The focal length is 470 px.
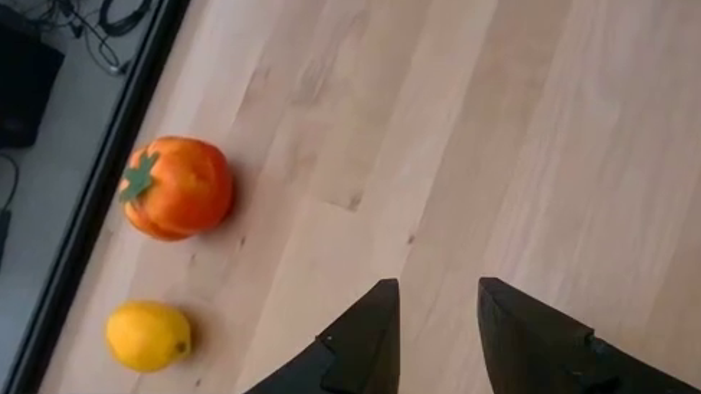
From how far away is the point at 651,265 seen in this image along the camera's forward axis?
22.9cm

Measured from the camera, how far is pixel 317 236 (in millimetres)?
336

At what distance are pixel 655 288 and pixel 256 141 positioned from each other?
29.6 cm

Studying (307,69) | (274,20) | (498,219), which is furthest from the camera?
(274,20)

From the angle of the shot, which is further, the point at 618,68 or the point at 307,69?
the point at 307,69

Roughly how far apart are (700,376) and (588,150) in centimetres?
13.0

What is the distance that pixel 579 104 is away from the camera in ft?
0.878

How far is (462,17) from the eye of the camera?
32.0cm

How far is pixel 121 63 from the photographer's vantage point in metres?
2.021

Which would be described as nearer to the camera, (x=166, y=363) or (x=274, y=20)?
(x=166, y=363)

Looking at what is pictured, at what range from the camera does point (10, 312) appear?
2010mm

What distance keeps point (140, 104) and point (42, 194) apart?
1967mm

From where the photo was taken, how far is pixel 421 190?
11.99 inches

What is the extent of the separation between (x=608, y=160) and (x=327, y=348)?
0.239 m

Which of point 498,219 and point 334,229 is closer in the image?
point 498,219

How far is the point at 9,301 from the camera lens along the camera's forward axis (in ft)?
6.672

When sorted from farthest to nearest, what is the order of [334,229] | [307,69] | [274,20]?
[274,20] → [307,69] → [334,229]

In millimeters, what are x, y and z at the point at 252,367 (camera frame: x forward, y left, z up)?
(337, 70, -123)

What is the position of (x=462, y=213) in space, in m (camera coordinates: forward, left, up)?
(0.287, -0.070, -0.010)

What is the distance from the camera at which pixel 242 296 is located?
356 mm

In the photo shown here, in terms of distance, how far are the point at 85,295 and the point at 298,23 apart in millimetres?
312

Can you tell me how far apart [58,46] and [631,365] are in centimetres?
270.5

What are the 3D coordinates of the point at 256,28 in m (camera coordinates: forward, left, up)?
(0.417, 0.079, 0.145)
